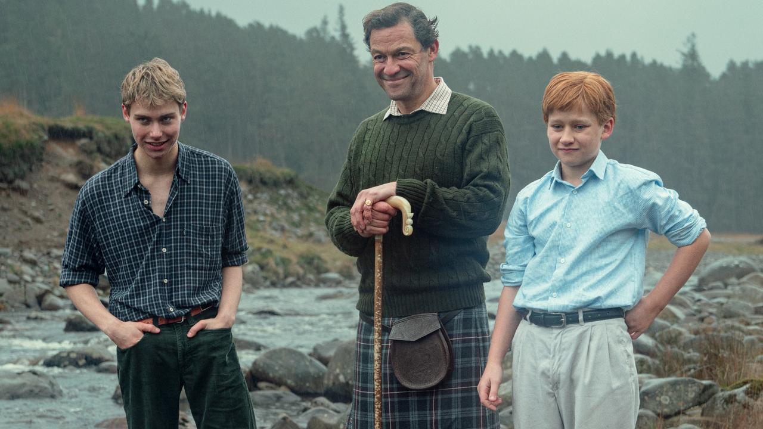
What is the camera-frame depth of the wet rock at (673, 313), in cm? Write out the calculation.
Edges: (662, 310), (684, 319)
Actual size parallel to the image plane: about 32.3 cm
Size in the image = sqrt((684 - 662)^2 + (319 - 310)^2) = 24 px
Focal length: about 850 px
Distance = focal length * actual size / size in the image = 850 * 32.3 / 24 = 1144.0 cm
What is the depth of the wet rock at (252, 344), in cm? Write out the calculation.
Edges: (235, 346), (267, 347)
Actual size parallel to the image plane: about 37.3 cm
Size in the image = sqrt((267 - 235)^2 + (347 - 346)^2) = 32 px
Distance = focal length * actual size / size in the image = 850 * 37.3 / 32 = 990.8 cm
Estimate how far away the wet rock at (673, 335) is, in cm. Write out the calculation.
Edges: (659, 342), (687, 330)
Actual size parallel to the image plane: about 31.9 cm
Size in the image = sqrt((687 - 659)^2 + (342 - 330)^2) = 30 px
Distance = focal length * actual size / size in the image = 850 * 31.9 / 30 = 903.8 cm
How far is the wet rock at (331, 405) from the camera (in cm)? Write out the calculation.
Edges: (311, 401), (348, 409)
Actual size parallel to the image plane: about 31.7 cm
Size in the image = sqrt((348 - 311)^2 + (409 - 401)^2) = 38 px
Distance = focal length * actual size / size in the image = 850 * 31.7 / 38 = 709.1 cm
